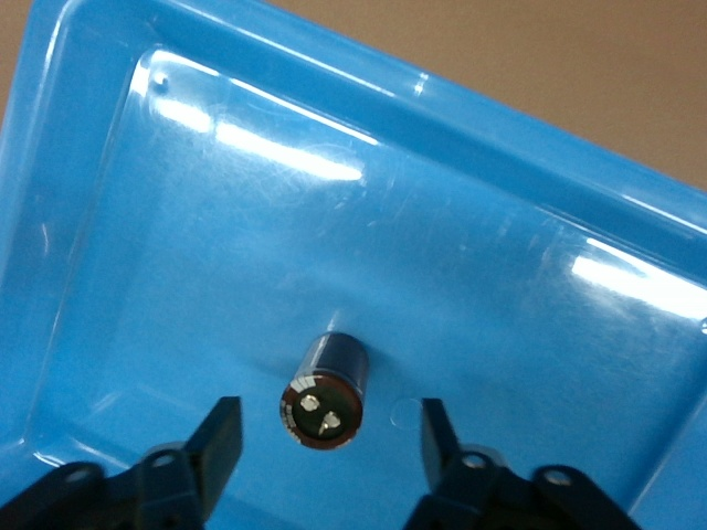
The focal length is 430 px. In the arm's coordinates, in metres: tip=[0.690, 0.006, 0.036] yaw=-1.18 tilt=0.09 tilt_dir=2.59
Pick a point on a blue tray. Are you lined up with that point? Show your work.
Blue tray: at (497, 253)
Spot straight below the gripper: (330, 431)
Error right in the image ≈ 0.071 m
Error up in the image ≈ 0.064 m
Image right, in the arm's axes = (cos(yaw), sin(yaw)) = (cos(-1.18), sin(-1.18)) = (0.381, -0.925)
Image up, in the arm's axes = (-sin(yaw), cos(yaw)) = (0.925, 0.381)
Move = error right × image right + error up × image up = 0.071 × (0.381, -0.925) + 0.064 × (0.925, 0.381) = (0.086, -0.041) m
Goal = tip + move = (0.690, 0.006) + (0.086, -0.041) = (0.776, -0.035) m
Distance to move = √(0.086² + (-0.041)²) = 0.095 m
Lined up (within 0.02 m)? 0.095 ≥ 0.02, so no
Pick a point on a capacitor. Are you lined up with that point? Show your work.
Capacitor: at (324, 389)
Spot straight below the gripper: (330, 431)
Error right in the image ≈ 0.000 m
Error up in the image ≈ 0.022 m
Image right, in the arm's axes = (cos(yaw), sin(yaw)) = (cos(-1.18), sin(-1.18)) = (0.381, -0.925)
Image up, in the arm's axes = (-sin(yaw), cos(yaw)) = (0.925, 0.381)
Move = error right × image right + error up × image up = 0.000 × (0.381, -0.925) + 0.022 × (0.925, 0.381) = (0.020, 0.008) m
Goal = tip + move = (0.690, 0.006) + (0.020, 0.008) = (0.710, 0.014) m
Distance to move = √(0.020² + 0.008²) = 0.022 m
Lined up (within 0.02 m)? 0.022 ≥ 0.02, so no
